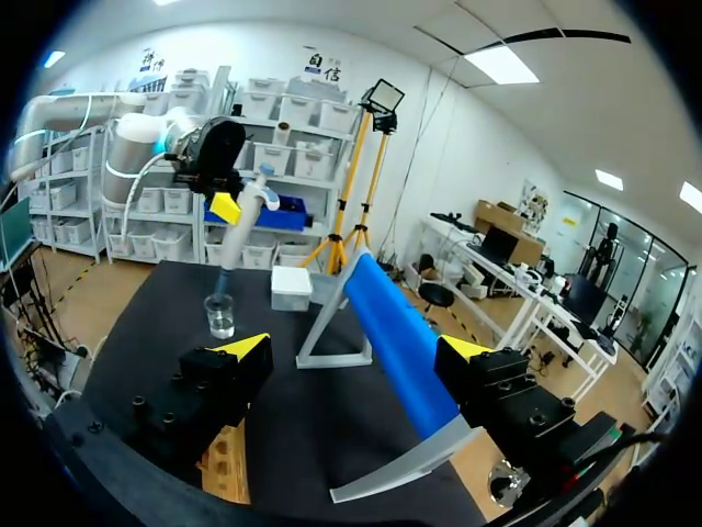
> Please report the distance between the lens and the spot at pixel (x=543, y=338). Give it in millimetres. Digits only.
2047
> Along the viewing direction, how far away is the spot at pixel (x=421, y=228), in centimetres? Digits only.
288.0
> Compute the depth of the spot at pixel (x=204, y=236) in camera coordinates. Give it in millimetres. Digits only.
1663
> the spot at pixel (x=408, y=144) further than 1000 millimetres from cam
Yes
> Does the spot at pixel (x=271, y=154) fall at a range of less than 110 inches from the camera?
Yes
